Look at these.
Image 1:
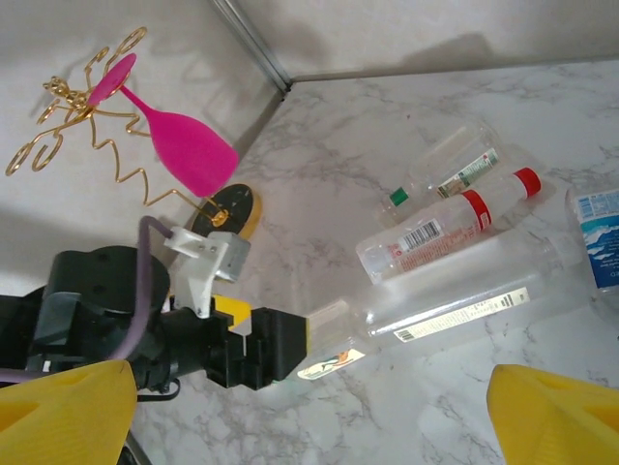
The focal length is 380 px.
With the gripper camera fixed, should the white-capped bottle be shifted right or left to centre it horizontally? left
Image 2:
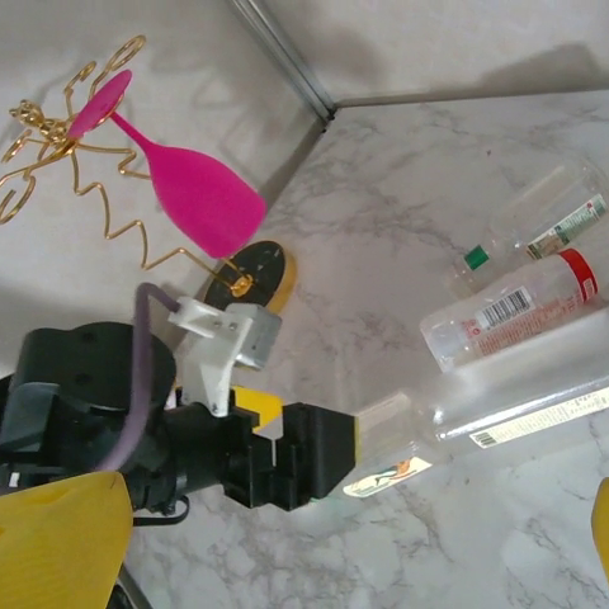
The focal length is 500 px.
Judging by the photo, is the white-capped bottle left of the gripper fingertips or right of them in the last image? right
